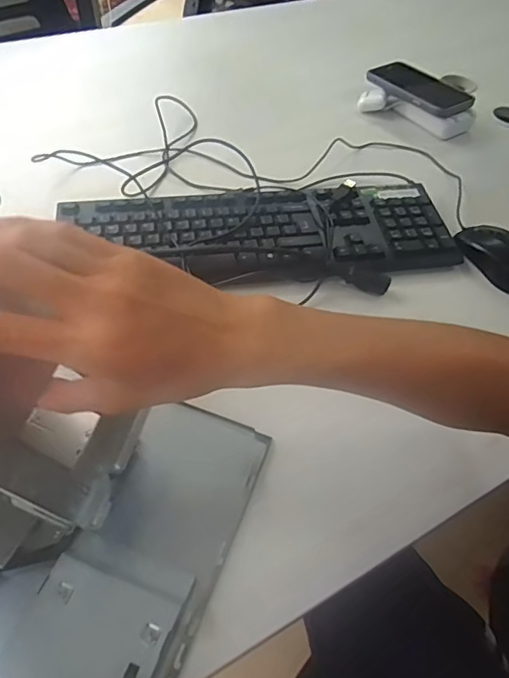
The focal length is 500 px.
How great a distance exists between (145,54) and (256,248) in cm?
56.2

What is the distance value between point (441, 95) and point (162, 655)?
80.8 centimetres

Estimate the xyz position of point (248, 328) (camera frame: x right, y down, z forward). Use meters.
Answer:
(-0.003, -0.006, 0.277)

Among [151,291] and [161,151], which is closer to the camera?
[151,291]

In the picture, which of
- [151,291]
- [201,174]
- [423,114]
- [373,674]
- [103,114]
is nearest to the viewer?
[151,291]

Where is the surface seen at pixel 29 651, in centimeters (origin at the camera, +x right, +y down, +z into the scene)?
(-13.6, 19.0, 30.5)

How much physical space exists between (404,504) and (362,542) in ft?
0.148

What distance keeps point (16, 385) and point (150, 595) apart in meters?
0.165

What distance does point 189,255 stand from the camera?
1.735ft

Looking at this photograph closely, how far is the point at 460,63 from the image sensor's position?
3.057 ft

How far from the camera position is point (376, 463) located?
0.410 meters

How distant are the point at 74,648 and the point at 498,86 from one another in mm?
1020

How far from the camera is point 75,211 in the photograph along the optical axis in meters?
0.568

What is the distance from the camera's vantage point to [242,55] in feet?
2.928

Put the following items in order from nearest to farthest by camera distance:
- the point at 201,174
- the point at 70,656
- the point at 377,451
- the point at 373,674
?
the point at 70,656 → the point at 377,451 → the point at 373,674 → the point at 201,174

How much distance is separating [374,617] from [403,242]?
0.432 meters

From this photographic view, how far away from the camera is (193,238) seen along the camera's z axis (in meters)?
0.547

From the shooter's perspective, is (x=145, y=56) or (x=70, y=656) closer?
(x=70, y=656)

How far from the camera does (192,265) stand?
51.8cm

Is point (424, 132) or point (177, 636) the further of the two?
point (424, 132)

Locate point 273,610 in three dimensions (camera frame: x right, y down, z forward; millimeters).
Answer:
(14, 192, 356)

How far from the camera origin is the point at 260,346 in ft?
0.911

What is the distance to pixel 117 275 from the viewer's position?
9.74 inches
